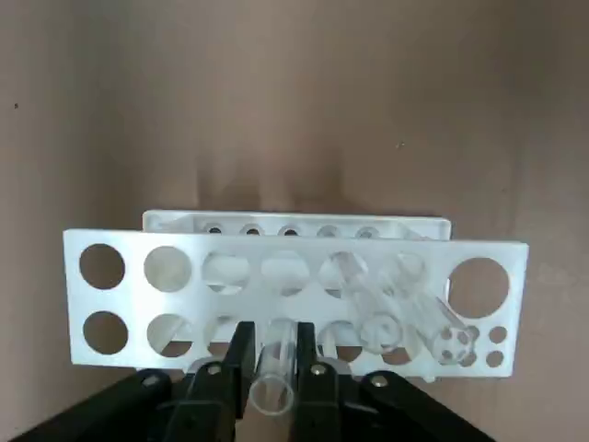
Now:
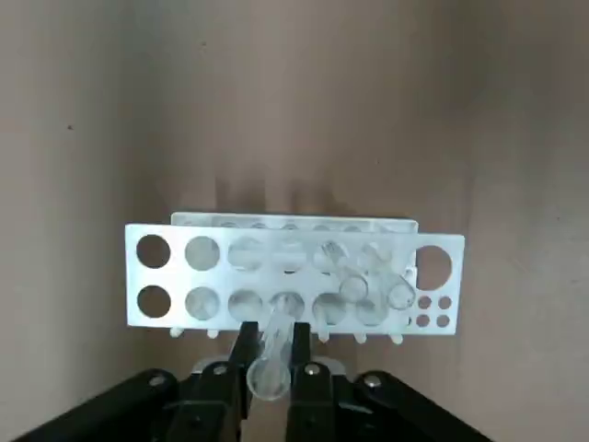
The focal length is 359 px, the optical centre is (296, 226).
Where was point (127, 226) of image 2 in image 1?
[66, 232]
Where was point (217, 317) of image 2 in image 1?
[191, 353]
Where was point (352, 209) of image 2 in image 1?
[368, 204]
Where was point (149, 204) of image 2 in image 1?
[116, 200]
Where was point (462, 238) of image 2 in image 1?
[524, 246]
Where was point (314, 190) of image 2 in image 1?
[319, 181]
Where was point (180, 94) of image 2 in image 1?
[151, 61]
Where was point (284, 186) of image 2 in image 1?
[283, 176]
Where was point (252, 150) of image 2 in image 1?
[242, 131]
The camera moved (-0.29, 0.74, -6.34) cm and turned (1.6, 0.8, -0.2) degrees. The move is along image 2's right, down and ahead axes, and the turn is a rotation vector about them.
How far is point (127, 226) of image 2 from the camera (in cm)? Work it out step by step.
Match in image 1: (66, 232)
Lens distortion: small
Corrected for the turn = (66, 232) rotated by (-1.6, -0.8, 0.2) degrees = (59, 241)
Shift in x = 59 - 127 = -68 px
Pixels from centre = 59 - 296 = -237 px
Depth = (focal length × move right - pixels from centre × move ahead) / shift = (359 × (-0.29) - (-237) × (-6.34)) / (-68) = (-104.11 - 1502.58) / (-68) = -1606.69 / (-68) = 23.6 cm
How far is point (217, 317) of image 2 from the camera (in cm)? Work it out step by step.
Match in image 1: (191, 353)
Lens distortion: small
Corrected for the turn = (191, 353) rotated by (-1.6, -0.8, 0.2) degrees = (184, 365)
Shift in y = 365 - 317 = 48 px
Pixels from centre = 365 - 226 = 139 px
Depth = (focal length × move down - pixels from centre × move ahead) / shift = (359 × 0.74 - 139 × (-6.34)) / 48 = (265.66 - (-881.26)) / 48 = 1146.92 / 48 = 23.9 cm
